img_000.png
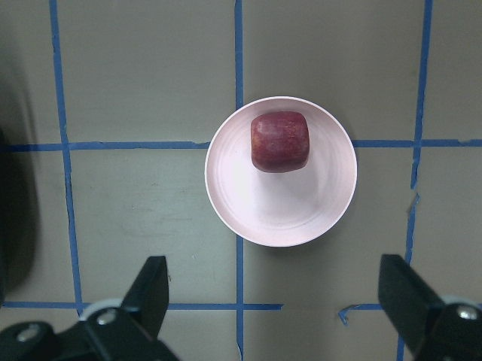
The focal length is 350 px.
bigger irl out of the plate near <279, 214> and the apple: the plate
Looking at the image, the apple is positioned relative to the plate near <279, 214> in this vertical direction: up.
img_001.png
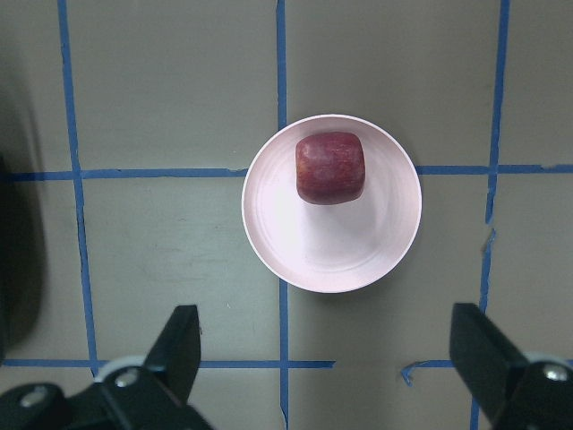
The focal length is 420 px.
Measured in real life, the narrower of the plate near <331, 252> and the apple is the apple.
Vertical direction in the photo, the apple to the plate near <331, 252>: down.
